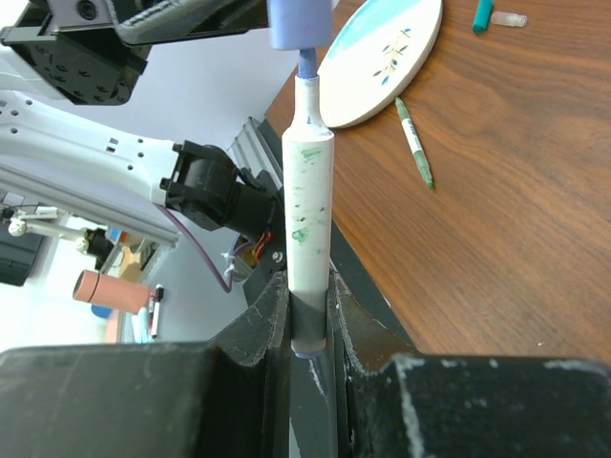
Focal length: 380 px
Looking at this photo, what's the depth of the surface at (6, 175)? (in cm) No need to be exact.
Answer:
Roughly 63 cm.
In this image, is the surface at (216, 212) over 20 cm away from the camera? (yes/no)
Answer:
Yes.
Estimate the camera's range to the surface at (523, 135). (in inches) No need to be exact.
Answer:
Roughly 11 in.
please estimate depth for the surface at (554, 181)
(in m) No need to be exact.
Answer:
Roughly 0.25 m.
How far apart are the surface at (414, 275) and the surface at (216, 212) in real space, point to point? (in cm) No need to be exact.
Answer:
Roughly 24 cm.
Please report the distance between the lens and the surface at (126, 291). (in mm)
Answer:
Roughly 782 mm.
